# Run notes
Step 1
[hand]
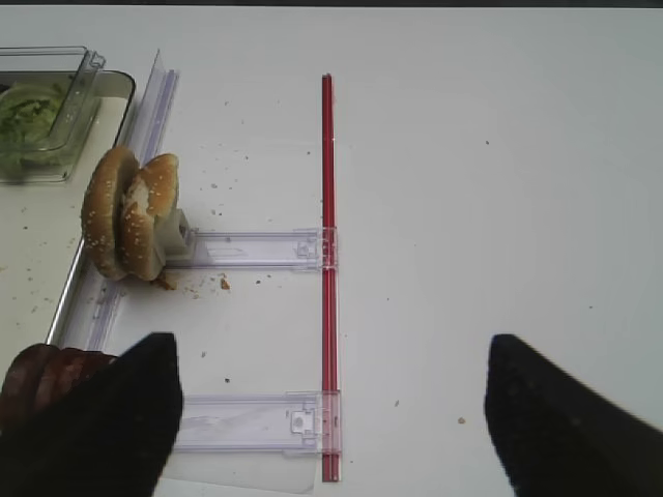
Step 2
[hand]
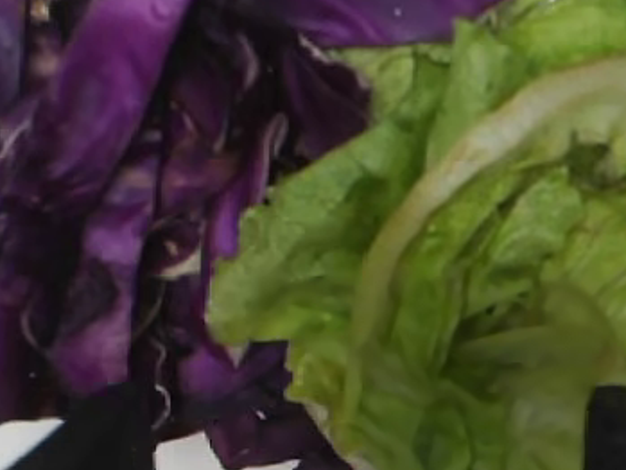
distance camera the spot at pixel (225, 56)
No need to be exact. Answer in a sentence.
The camera is 17 cm from the spot at pixel (225, 56).
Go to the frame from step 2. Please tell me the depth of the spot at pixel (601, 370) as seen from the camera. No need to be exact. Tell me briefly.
Depth: 16 cm.
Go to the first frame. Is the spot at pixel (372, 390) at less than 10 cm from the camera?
nope
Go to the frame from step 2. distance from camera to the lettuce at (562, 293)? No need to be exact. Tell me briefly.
Somewhere near 16 cm.
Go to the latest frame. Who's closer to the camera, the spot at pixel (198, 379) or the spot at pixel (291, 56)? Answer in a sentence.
The closer one is the spot at pixel (291, 56).
